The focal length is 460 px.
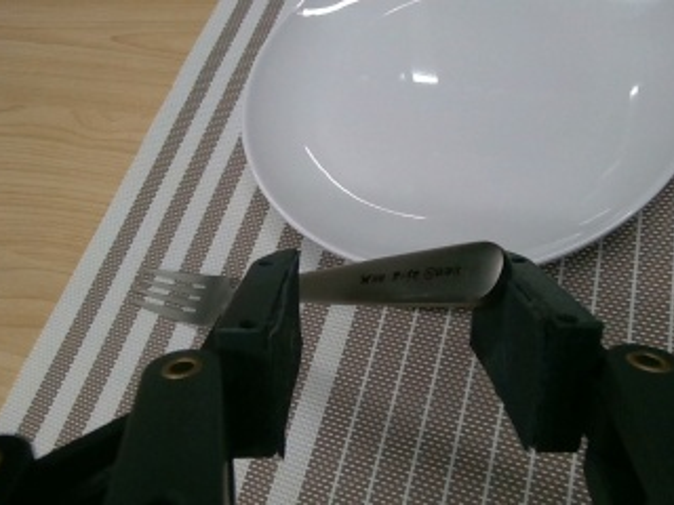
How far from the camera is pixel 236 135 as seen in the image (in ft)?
0.810

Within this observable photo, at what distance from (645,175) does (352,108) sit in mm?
132

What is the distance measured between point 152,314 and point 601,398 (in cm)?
19.4

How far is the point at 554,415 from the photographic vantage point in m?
0.072

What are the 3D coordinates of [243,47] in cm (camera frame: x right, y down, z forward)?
(-5.6, -12.3, 27.4)

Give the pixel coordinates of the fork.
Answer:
(348,285)

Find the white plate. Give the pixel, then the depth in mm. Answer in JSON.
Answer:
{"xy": [474, 116], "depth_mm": 211}

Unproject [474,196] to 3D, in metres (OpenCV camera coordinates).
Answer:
(0.059, -0.024, 0.194)

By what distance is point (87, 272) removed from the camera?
235mm

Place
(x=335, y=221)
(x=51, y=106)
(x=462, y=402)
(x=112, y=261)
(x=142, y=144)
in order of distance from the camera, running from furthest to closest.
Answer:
(x=51, y=106) → (x=142, y=144) → (x=112, y=261) → (x=335, y=221) → (x=462, y=402)

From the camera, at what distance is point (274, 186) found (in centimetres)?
20.6

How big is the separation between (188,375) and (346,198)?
149mm

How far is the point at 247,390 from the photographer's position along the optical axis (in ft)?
0.243

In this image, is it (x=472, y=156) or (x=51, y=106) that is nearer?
(x=472, y=156)

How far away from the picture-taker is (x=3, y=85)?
12.61 inches

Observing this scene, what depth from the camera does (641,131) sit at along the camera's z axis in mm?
182

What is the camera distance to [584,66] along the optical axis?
0.673ft

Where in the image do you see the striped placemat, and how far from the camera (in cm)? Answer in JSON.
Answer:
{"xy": [401, 419], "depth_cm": 16.9}

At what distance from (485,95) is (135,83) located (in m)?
0.210

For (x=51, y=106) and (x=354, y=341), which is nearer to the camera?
(x=354, y=341)
